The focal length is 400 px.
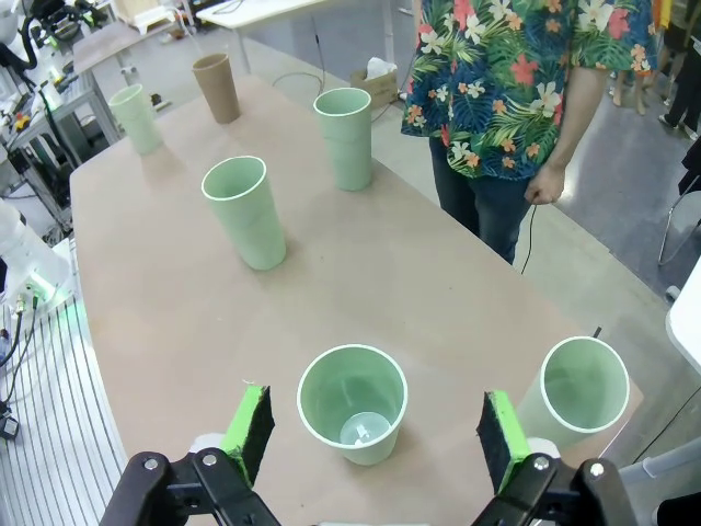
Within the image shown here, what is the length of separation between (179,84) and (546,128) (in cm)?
353.6

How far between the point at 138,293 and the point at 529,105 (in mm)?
761

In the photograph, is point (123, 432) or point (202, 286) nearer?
point (123, 432)

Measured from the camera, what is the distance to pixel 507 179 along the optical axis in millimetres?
776

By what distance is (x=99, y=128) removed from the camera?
7.872 feet

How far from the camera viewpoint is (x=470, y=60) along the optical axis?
0.605m

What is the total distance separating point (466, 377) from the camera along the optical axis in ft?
1.514

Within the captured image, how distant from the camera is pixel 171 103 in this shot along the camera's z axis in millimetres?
2932

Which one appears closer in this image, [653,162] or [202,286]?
[202,286]

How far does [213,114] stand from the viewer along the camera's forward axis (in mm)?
858

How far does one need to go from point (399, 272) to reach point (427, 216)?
11.9 centimetres

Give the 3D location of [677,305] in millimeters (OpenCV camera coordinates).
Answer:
(514, 46, 469)

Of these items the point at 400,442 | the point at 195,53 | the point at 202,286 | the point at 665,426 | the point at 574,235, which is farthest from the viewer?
the point at 195,53

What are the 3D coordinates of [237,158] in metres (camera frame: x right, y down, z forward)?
(-0.156, -0.161, 0.510)

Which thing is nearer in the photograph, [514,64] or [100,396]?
[514,64]

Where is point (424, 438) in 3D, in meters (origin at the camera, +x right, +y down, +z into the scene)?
(0.085, 0.188, 0.424)

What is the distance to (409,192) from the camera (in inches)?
25.96

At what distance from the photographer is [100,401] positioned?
2.090ft

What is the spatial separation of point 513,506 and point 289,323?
480mm

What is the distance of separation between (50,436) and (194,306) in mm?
470

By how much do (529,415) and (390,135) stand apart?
217.8cm

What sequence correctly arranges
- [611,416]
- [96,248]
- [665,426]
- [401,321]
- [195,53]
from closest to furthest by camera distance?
[611,416]
[401,321]
[96,248]
[665,426]
[195,53]

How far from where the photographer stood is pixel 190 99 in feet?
9.630
